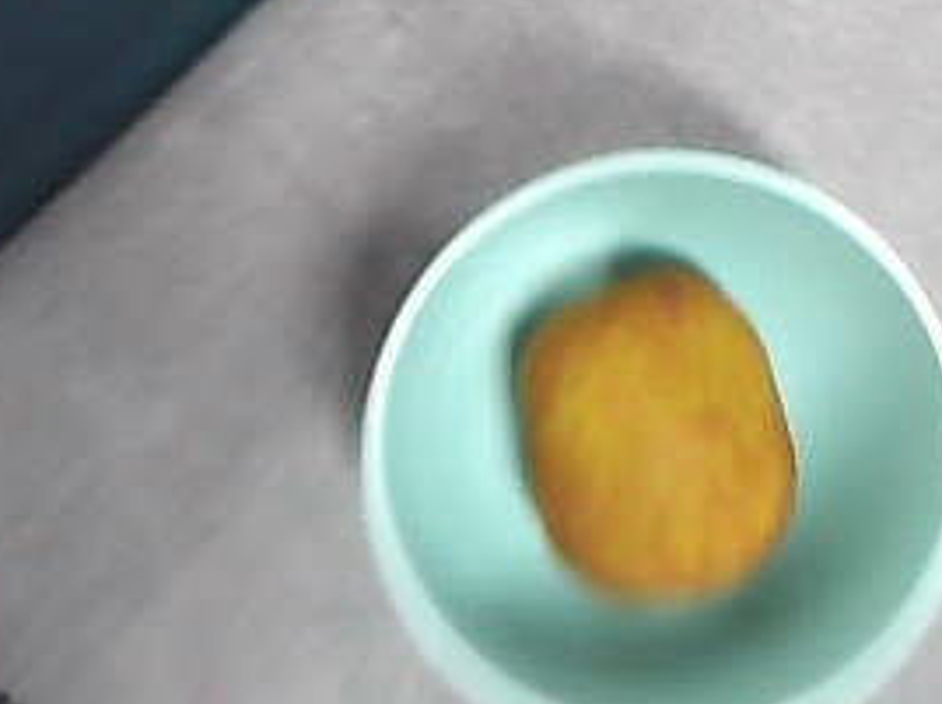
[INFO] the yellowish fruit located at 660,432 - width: 5.4 centimeters
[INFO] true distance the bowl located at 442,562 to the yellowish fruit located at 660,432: 5.2 centimeters
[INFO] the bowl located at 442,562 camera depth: 32.7 centimeters
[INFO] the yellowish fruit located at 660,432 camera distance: 32.4 centimeters
